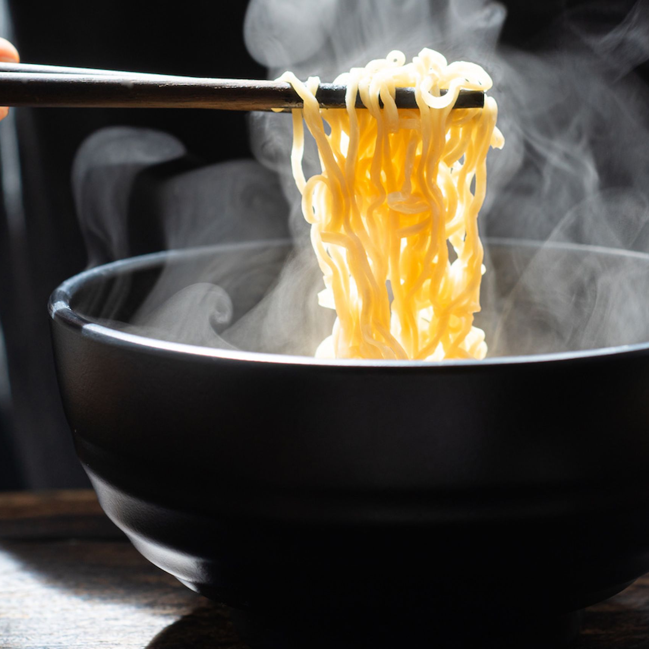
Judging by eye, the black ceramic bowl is 27.2 cm from the camera.
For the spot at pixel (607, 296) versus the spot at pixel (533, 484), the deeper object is the spot at pixel (607, 296).
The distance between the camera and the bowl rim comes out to 27.7 cm.
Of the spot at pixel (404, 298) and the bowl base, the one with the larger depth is the spot at pixel (404, 298).
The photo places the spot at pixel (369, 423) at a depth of 27.2 cm.
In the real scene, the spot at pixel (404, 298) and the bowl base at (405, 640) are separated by 14.3 cm, point to point.
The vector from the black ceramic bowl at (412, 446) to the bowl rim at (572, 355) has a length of 3.8 cm.
